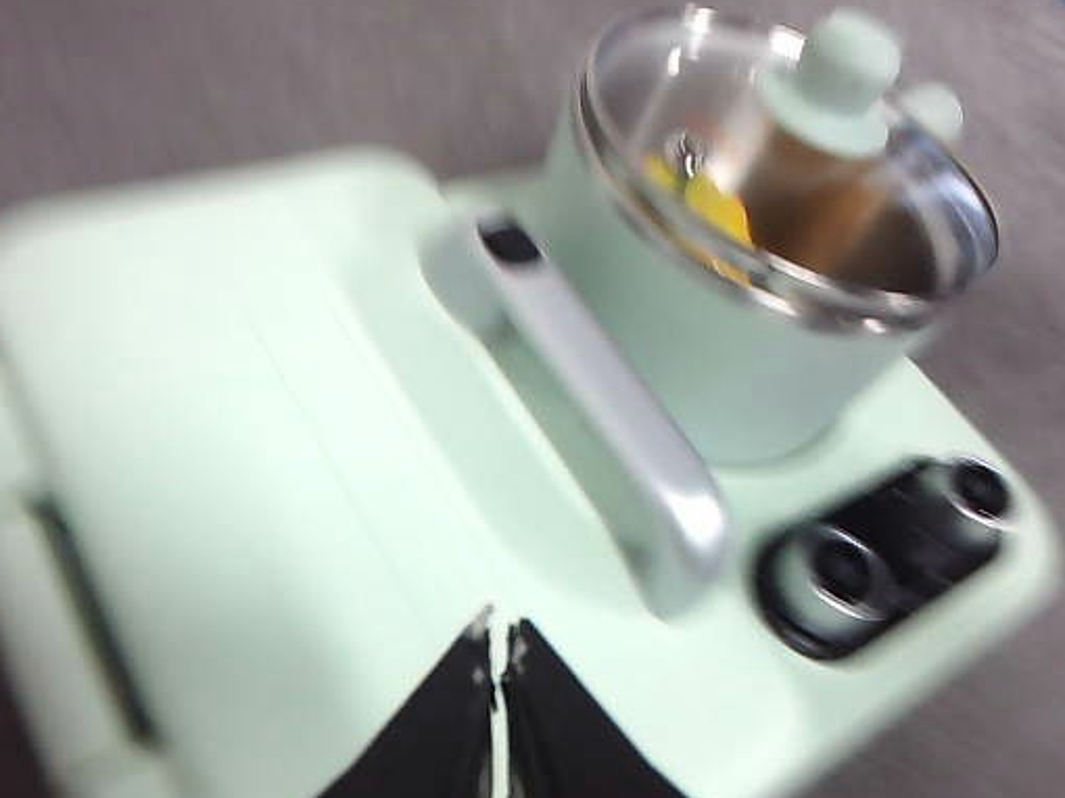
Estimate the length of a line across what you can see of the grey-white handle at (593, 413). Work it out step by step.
Actual size ≈ 13.5 cm
Edge pixels: (462, 223), (709, 580)
Size in pixels = √((709 − 462)² + (580 − 223)²) = 434 px
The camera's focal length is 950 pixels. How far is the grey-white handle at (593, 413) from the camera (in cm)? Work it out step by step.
Depth = focal length × actual size / size in pixels = 950 × 13.5 / 434 = 29.6 cm
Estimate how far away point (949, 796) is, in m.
0.372
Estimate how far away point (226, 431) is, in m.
0.279
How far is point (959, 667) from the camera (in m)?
0.409
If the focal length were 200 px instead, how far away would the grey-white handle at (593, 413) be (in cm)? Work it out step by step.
Depth = focal length × actual size / size in pixels = 200 × 13.5 / 434 = 6.2 cm
